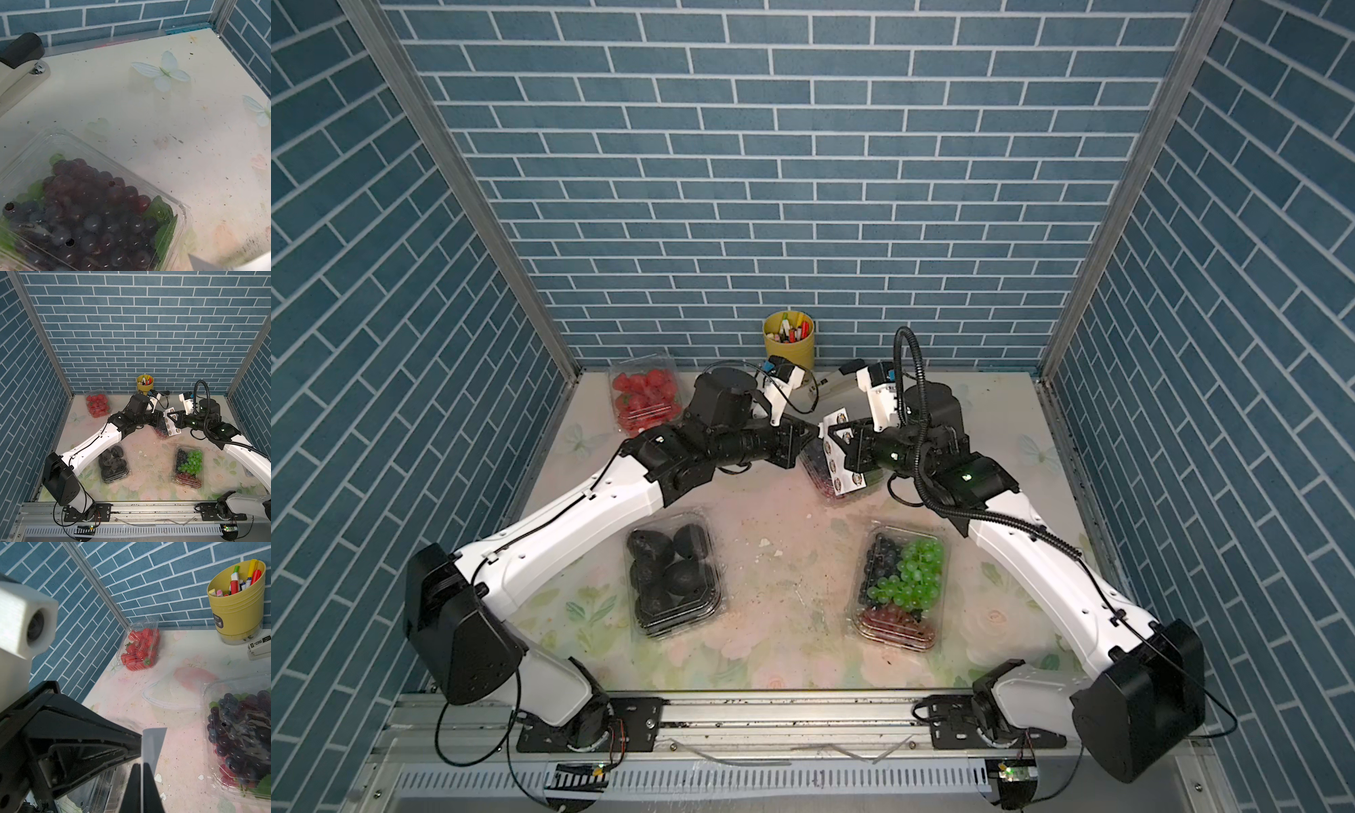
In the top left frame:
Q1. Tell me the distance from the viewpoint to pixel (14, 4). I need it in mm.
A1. Its depth is about 470 millimetres.

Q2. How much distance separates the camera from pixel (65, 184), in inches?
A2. Estimated at 12.5 inches.

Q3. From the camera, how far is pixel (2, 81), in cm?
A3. About 41.9 centimetres from the camera.

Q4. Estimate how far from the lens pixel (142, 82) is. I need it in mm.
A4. Maybe 532 millimetres.

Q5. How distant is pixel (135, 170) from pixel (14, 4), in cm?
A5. Around 28.3 centimetres, point to point.

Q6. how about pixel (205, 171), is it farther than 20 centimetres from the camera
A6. Yes.

